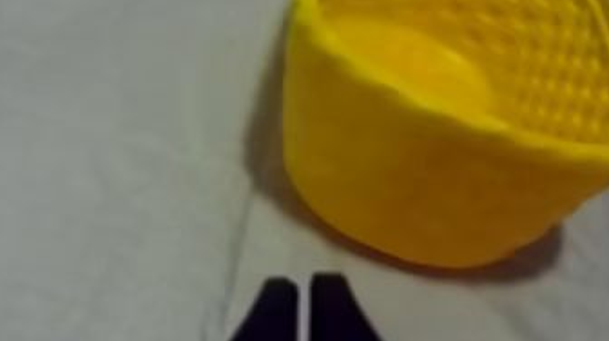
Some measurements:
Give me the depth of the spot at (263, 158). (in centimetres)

Roughly 35.8 centimetres.

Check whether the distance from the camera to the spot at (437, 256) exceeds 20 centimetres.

Yes.

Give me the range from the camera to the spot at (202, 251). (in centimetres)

Roughly 31.2 centimetres.

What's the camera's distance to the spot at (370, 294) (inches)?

Roughly 12.7 inches.

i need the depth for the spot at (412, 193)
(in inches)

Roughly 11.4 inches.

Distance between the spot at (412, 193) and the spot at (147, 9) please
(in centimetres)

Roughly 21.2 centimetres.

